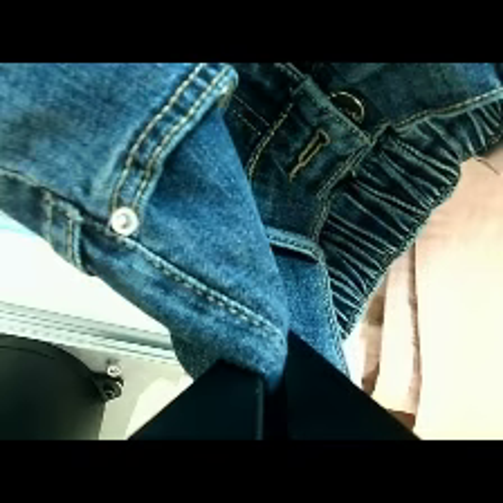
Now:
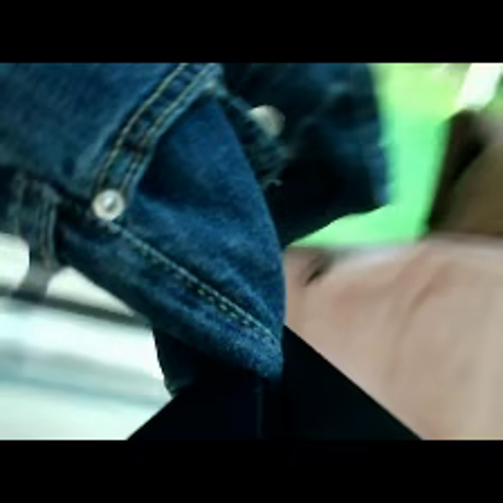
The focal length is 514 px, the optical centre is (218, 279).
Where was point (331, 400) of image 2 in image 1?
on the gripper
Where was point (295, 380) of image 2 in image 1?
on the gripper
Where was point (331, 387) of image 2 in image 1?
on the gripper
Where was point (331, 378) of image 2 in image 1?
on the gripper
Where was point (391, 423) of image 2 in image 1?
on the gripper
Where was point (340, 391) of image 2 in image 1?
on the gripper
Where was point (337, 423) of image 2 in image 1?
on the gripper
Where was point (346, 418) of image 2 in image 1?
on the gripper
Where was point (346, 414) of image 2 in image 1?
on the gripper
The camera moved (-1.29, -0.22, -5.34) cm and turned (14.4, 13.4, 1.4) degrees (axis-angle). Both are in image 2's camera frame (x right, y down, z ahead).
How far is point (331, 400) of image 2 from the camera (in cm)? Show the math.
Same point in image 1: it moves with the camera, so can't triangulate
Estimated depth ≈ 10.9 cm
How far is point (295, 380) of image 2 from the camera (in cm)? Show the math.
Same point in image 1: it moves with the camera, so can't triangulate
Estimated depth ≈ 12.1 cm
